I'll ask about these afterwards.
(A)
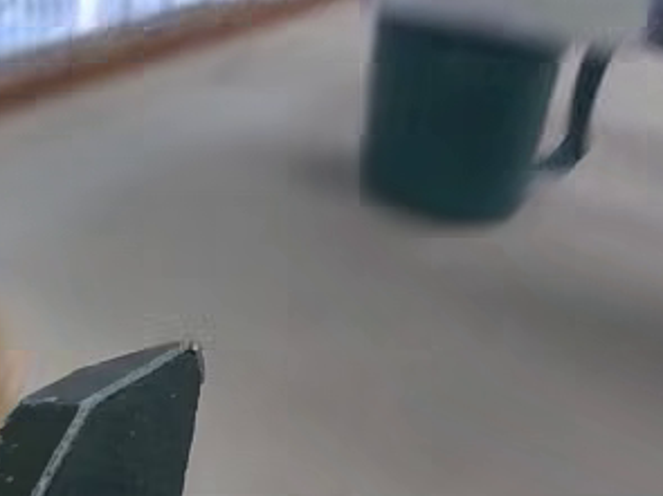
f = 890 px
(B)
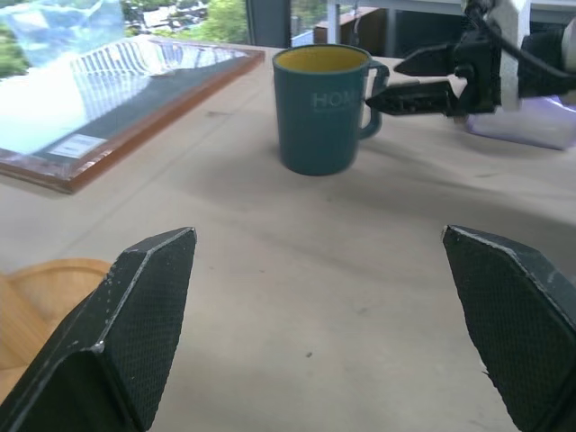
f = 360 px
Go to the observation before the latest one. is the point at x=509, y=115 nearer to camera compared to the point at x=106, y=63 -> Yes.
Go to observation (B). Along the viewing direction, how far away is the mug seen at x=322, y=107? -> 270 millimeters.
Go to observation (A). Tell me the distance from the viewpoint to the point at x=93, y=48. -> 461 millimeters.
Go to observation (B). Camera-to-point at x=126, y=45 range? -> 610 millimeters.
